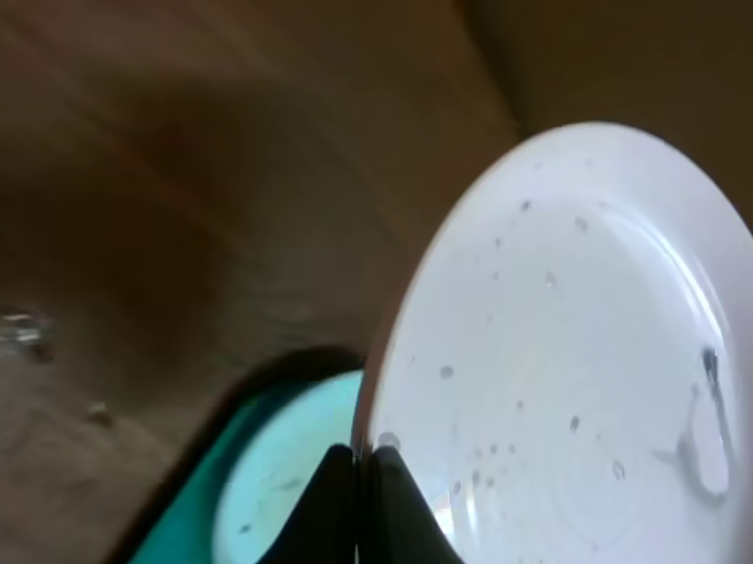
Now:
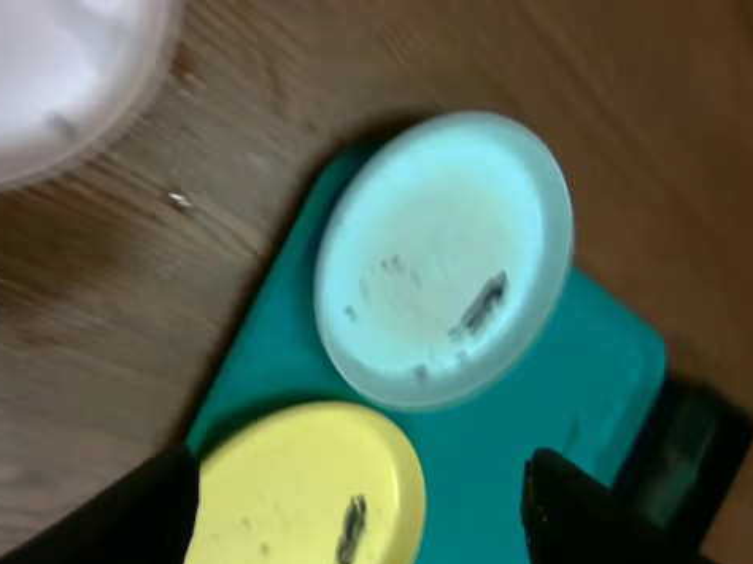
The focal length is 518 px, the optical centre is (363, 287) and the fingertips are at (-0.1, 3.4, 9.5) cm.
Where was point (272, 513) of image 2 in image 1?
out of view
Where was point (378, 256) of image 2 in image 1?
[280, 481]
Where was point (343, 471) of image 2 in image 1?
out of view
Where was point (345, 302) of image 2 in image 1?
[242, 522]
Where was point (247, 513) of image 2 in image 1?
out of view
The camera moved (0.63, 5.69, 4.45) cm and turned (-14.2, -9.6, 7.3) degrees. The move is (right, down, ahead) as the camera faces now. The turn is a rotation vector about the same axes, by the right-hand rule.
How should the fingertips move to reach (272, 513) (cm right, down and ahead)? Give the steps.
Same point in image 1: out of view, so can't triangulate
Estimated depth ≈ 32.1 cm
Right of the camera = (x - centre x) × depth / focal length = (272 - 363) × 32.1 / 518 = -5.6 cm
Down from the camera = (y - centre y) × depth / focal length = (513 - 287) × 32.1 / 518 = 14.0 cm
From the fingertips = (right, down, depth) - fingertips = (-5.6, 14.0, 32.1) - (-0.1, 3.4, 9.5) = (-5.5, 10.6, 22.6) cm
Would the fingertips close on that exact spot? no
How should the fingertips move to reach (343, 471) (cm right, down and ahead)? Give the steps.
Same point in image 1: out of view, so can't triangulate
Estimated depth ≈ 34.1 cm
Right of the camera = (x - centre x) × depth / focal length = (343 - 363) × 34.1 / 518 = -1.3 cm
Down from the camera = (y - centre y) × depth / focal length = (471 - 287) × 34.1 / 518 = 12.1 cm
From the fingertips = (right, down, depth) - fingertips = (-1.3, 12.1, 34.1) - (-0.1, 3.4, 9.5) = (-1.2, 8.7, 24.6) cm
Would the fingertips close on that exact spot? no
